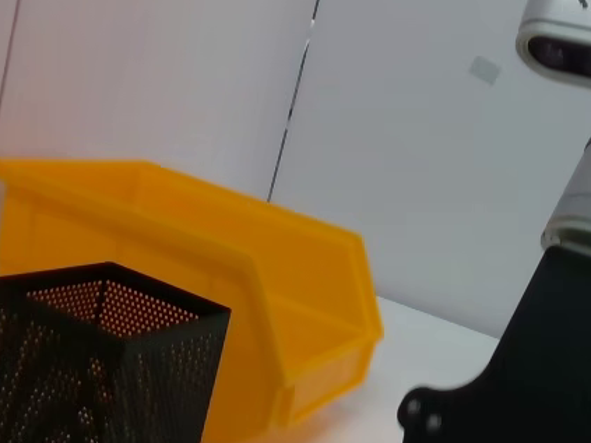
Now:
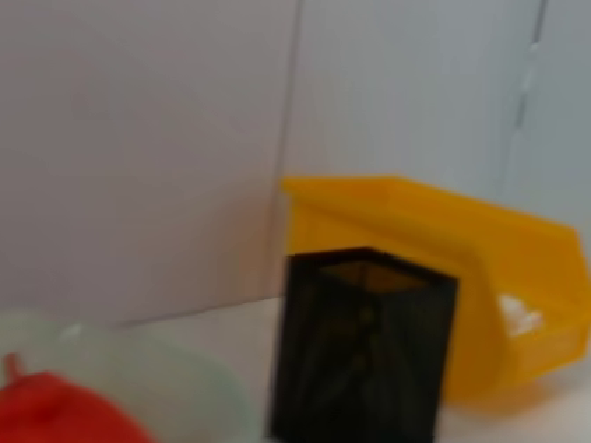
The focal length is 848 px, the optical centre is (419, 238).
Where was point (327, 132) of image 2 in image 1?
[60, 103]
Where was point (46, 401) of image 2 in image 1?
out of view
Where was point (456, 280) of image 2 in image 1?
[227, 310]
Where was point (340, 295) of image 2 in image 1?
[66, 335]
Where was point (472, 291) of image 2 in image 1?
[242, 314]
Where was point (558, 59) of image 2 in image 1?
[337, 44]
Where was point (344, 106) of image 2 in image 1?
[84, 74]
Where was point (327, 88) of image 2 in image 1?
[62, 49]
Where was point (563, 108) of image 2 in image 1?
[341, 98]
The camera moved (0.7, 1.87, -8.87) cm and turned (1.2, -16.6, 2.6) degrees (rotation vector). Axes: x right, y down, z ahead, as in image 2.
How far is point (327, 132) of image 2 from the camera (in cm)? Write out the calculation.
In image 1: (60, 103)
Lens distortion: small
With the camera's turn undone = (60, 103) rotated by (-1.2, 16.6, -2.6) degrees = (320, 140)
Shift in y = 140 - 132 = 8 px, too small to triangulate
Depth: about 75.3 cm
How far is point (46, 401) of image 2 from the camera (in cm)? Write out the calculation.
In image 1: out of view, so can't triangulate
Depth: about 33.8 cm
